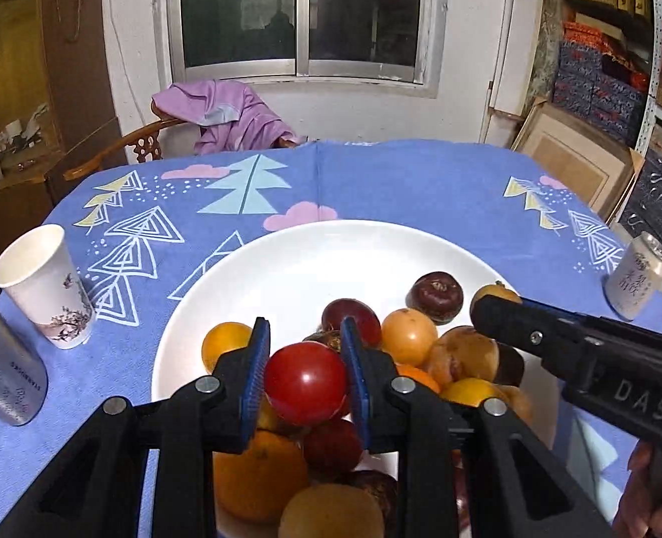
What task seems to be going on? Picking up fruit with grippers
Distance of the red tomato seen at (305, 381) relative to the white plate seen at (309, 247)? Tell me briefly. 0.164 metres or so.
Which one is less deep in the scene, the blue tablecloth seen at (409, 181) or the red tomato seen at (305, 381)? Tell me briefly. The red tomato is nearer the lens.
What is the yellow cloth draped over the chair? The cloth draped over the chair is purple, not yellow.
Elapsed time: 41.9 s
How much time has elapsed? 41.9 s
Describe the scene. A black gripper holds a shiny red, tomato-like fruit above a large white dish of mixed round fruits, with another black gripper reaching in from the right. The dish sits on a table with a blue patterned cloth, along with a paper cup and cans. Behind the table are a wooden chair with a purple garment, a window and cluttered shelves.
